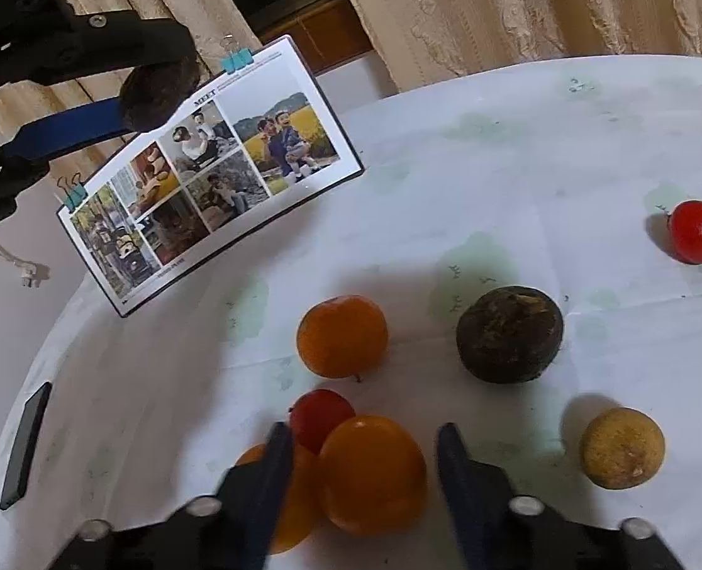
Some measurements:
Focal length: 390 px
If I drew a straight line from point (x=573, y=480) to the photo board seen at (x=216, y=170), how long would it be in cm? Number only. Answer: 33.8
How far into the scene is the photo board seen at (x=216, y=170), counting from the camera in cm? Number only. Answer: 32.1
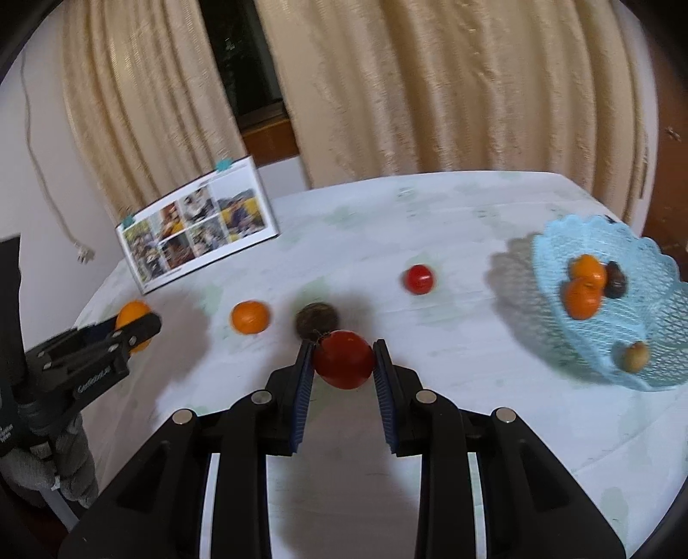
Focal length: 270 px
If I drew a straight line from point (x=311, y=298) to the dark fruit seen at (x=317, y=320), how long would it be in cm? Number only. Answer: 5.9
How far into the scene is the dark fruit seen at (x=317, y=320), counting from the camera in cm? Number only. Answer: 22.8
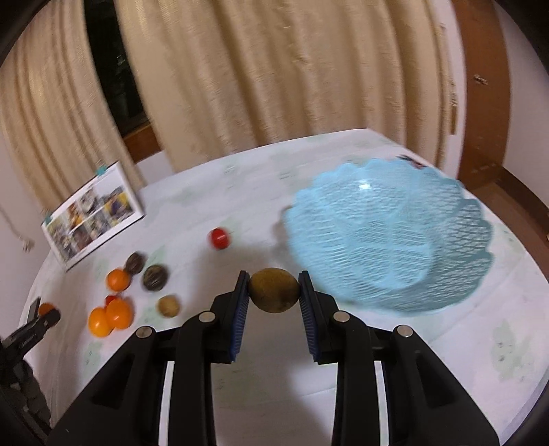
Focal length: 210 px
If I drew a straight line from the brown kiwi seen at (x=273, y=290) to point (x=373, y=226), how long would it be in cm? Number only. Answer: 17.8
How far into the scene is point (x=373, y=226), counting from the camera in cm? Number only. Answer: 23.4
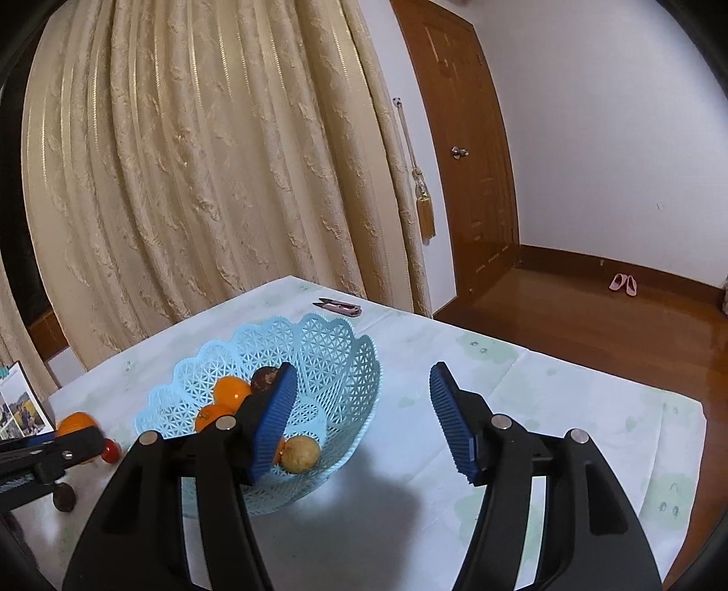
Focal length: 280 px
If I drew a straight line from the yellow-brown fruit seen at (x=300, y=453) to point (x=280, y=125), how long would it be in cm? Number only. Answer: 80.6
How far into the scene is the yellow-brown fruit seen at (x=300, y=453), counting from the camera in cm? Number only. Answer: 15.8
